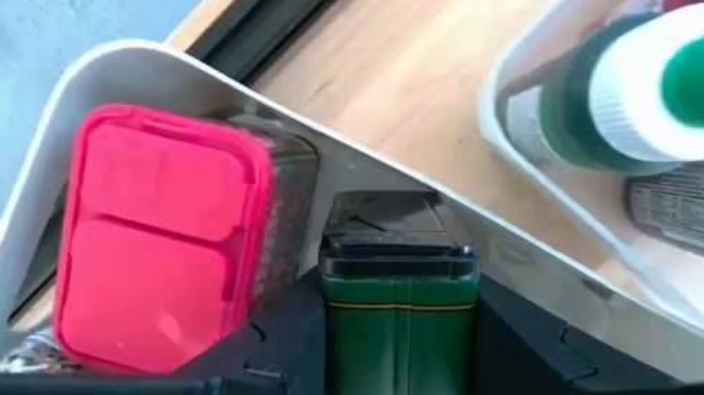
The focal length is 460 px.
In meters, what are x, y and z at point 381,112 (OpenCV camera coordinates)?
(0.011, -0.033, 0.178)

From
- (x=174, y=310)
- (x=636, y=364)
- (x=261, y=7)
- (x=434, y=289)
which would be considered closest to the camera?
(x=636, y=364)

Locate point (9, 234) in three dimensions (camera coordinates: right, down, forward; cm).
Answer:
(-8.3, 0.9, 10.9)

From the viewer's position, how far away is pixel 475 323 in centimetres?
8.6

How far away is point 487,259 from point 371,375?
10.6 cm

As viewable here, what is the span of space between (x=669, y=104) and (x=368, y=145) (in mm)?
111

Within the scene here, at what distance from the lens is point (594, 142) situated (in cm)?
9.7

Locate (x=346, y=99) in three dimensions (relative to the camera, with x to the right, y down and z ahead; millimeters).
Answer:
(-2, -38, 178)

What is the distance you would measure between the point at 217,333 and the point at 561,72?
0.099 metres

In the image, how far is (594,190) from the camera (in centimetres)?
17.4

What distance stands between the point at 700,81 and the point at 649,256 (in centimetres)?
12.3

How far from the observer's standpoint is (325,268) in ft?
0.278

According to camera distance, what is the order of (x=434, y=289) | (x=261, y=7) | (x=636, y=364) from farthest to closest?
(x=261, y=7) → (x=434, y=289) → (x=636, y=364)

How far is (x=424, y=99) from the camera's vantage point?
176 millimetres

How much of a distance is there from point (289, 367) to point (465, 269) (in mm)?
37

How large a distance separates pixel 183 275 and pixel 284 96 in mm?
96

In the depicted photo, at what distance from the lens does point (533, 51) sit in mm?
170

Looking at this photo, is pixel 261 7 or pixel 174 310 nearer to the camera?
pixel 174 310

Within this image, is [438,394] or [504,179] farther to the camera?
[504,179]

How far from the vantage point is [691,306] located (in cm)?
16.7

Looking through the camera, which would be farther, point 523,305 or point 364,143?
point 364,143

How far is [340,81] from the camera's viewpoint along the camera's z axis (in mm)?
177

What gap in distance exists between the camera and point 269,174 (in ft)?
0.339
